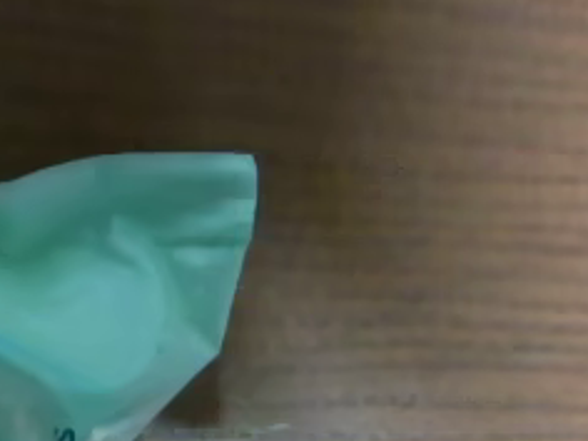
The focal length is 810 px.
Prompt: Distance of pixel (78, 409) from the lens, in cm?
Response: I'd estimate 9.8 centimetres.

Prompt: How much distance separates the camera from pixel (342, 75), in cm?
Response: Depth: 11.1 centimetres.

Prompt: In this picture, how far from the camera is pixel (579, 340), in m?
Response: Pixel (579, 340) sits about 0.125 metres away.

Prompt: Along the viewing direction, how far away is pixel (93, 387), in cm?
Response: Roughly 9.9 centimetres.

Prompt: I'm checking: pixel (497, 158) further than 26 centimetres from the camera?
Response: nope

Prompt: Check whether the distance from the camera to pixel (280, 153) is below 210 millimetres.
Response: yep

